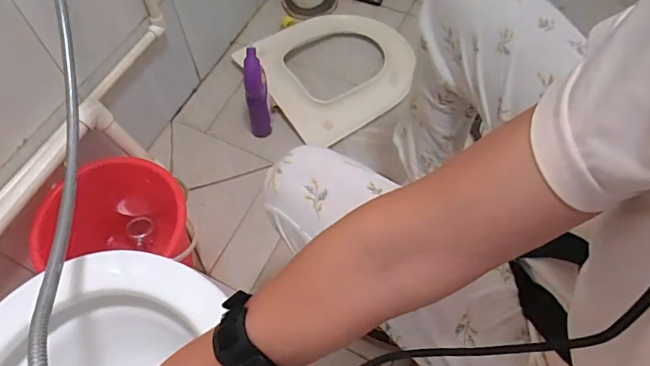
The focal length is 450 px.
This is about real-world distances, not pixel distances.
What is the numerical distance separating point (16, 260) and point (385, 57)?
1.008 meters

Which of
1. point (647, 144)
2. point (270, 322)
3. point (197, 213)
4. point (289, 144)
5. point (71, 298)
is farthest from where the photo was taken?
point (289, 144)

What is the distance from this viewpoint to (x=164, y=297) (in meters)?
0.494

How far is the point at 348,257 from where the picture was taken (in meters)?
0.307

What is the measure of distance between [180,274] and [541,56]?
505 mm

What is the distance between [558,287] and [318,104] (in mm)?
767

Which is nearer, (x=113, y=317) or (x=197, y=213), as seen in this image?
(x=113, y=317)

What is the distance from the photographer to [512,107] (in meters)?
0.582

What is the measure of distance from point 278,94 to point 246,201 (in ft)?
0.927

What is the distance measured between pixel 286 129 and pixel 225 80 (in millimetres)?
261

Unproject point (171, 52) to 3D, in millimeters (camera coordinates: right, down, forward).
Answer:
(-361, -304, 1004)

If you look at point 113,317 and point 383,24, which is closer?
point 113,317

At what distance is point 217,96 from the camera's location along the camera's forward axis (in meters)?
1.185

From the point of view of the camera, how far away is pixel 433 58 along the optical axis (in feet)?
2.212

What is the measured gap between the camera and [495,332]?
0.429 m

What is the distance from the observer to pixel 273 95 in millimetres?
1089

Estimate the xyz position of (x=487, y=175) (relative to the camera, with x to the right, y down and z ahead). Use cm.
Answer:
(9.1, -0.4, 26.6)

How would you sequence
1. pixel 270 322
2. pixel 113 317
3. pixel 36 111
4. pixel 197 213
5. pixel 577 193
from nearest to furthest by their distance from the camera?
pixel 577 193 → pixel 270 322 → pixel 113 317 → pixel 36 111 → pixel 197 213

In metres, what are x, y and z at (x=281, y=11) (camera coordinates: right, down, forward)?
(-0.144, -0.543, 1.402)

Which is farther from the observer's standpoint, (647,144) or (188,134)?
(188,134)

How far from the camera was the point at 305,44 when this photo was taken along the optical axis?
4.071 ft

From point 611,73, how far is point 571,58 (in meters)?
0.374

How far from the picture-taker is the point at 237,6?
1.255 m
